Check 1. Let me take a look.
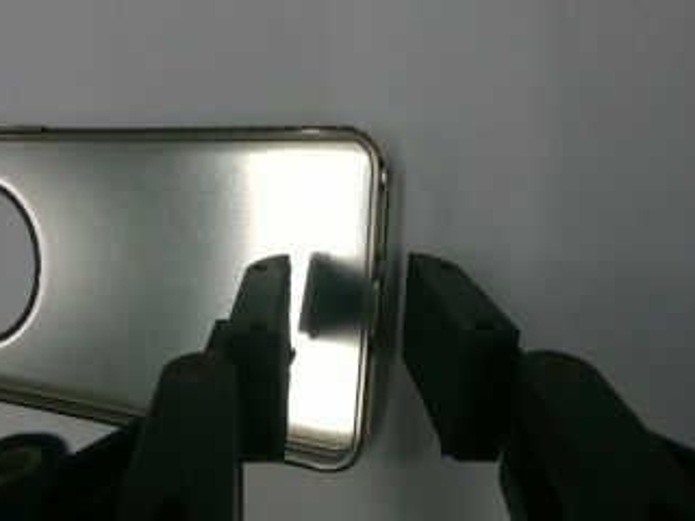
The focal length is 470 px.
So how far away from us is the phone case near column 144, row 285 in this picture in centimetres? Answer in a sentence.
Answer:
From where the picture was taken, the phone case near column 144, row 285 is about 13.1 cm away.
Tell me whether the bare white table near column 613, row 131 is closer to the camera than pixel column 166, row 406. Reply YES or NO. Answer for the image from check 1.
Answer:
NO.
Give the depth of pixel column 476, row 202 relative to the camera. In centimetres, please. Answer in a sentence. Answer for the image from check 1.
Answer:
Looking through the camera, pixel column 476, row 202 is about 10.8 cm away.
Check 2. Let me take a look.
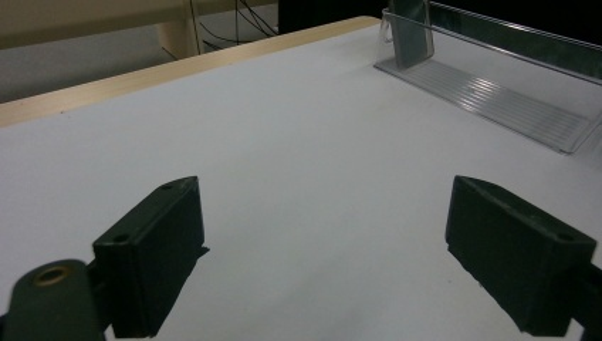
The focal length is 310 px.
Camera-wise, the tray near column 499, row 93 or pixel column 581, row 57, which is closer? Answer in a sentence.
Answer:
Between the tray near column 499, row 93 and pixel column 581, row 57, the one that comes first in depth is pixel column 581, row 57.
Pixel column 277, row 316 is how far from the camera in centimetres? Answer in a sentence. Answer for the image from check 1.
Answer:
The image puts pixel column 277, row 316 at a depth of 7.6 cm.
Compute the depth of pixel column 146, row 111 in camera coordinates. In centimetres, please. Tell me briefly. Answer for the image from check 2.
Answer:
The camera depth at pixel column 146, row 111 is 32.4 cm.
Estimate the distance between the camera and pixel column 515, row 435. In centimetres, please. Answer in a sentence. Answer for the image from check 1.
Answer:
Pixel column 515, row 435 appears at a camera distance of 6.8 cm.
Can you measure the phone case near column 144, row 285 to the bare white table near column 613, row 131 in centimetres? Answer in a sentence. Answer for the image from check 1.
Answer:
The distance separating the phone case near column 144, row 285 and the bare white table near column 613, row 131 is roughly 12.1 cm.
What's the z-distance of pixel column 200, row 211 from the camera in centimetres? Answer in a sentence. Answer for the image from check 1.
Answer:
Measured from the camera, pixel column 200, row 211 is 12.5 cm away.
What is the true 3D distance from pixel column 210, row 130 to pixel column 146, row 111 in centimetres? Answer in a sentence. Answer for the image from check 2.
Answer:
Pixel column 210, row 130 and pixel column 146, row 111 sit about 7.8 cm from each other.
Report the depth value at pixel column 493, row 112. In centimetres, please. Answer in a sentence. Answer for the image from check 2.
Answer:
From the look of it, pixel column 493, row 112 is 35.9 cm from the camera.
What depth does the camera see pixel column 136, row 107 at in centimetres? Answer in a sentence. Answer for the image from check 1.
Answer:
The camera is separated from pixel column 136, row 107 by 12.9 cm.
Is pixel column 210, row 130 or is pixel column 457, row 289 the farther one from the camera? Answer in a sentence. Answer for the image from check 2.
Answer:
Of pixel column 210, row 130 and pixel column 457, row 289, the more remote from the camera is pixel column 210, row 130.
